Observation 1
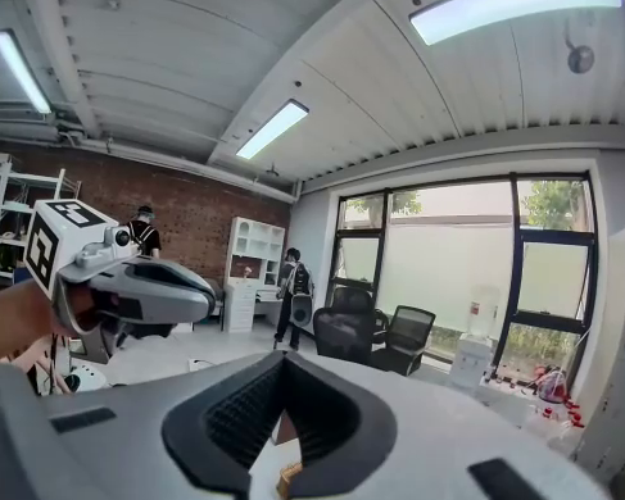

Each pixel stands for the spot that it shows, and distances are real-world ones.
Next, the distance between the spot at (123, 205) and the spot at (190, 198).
In the real scene, the spot at (123, 205) and the spot at (190, 198) are separated by 3.7 feet, point to point.
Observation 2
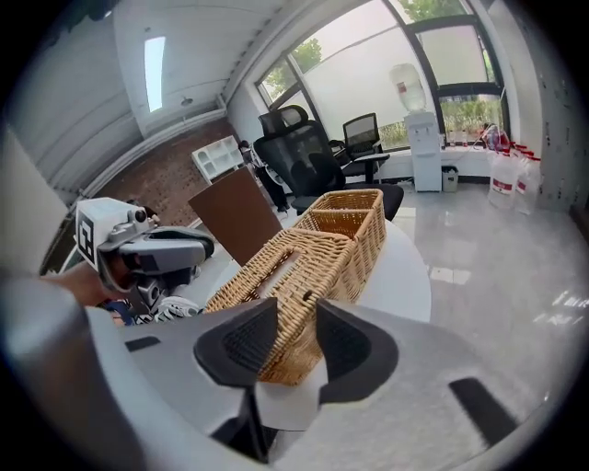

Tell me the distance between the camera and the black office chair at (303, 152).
The depth of the black office chair at (303, 152) is 2.8 feet.
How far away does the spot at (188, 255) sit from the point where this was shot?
Measured from the camera, the spot at (188, 255) is 0.4 feet away.
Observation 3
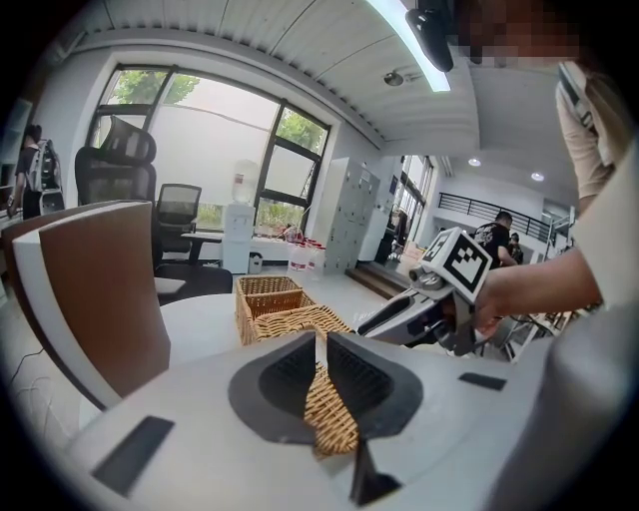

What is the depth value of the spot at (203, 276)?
Along the camera's viewing axis, the spot at (203, 276) is 2.3 feet out.
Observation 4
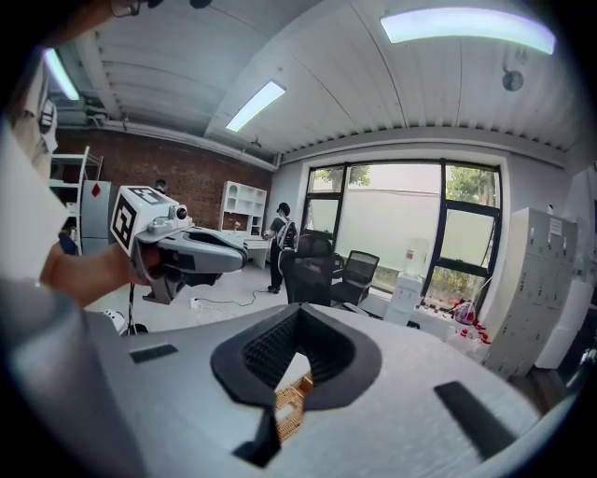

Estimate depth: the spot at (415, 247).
The camera is separated from the spot at (415, 247) by 4.6 feet.
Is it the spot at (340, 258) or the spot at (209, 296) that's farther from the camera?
Of the spot at (340, 258) and the spot at (209, 296), the camera is farther from the spot at (340, 258).
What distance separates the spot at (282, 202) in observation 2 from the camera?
The camera is separated from the spot at (282, 202) in observation 2 by 8.5 feet.
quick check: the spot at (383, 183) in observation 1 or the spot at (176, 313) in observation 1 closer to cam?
Of the spot at (176, 313) in observation 1 and the spot at (383, 183) in observation 1, the one nearer the lens is the spot at (176, 313) in observation 1.
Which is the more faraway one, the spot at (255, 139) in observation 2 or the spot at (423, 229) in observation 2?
Out of the spot at (255, 139) in observation 2 and the spot at (423, 229) in observation 2, the one further from the camera is the spot at (255, 139) in observation 2.
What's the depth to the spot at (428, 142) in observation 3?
From the lens, the spot at (428, 142) in observation 3 is about 6.5 feet away.
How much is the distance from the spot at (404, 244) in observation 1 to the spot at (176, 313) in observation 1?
The segment joining the spot at (404, 244) in observation 1 and the spot at (176, 313) in observation 1 has a length of 9.7 feet.
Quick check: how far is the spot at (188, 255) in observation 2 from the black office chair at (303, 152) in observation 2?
The 3D distance between the spot at (188, 255) in observation 2 and the black office chair at (303, 152) in observation 2 comes to 3.0 feet.
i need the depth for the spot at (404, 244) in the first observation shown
The estimated depth of the spot at (404, 244) in the first observation shown from the camera is 8.9 feet.
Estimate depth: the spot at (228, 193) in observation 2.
Measured from the camera, the spot at (228, 193) in observation 2 is 0.9 feet away.
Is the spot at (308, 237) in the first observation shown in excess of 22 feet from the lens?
No.
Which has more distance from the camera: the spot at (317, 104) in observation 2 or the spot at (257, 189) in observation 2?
Comparing the spot at (257, 189) in observation 2 with the spot at (317, 104) in observation 2, the object at greater depth is the spot at (317, 104) in observation 2.
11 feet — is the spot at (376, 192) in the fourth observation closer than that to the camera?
Yes.
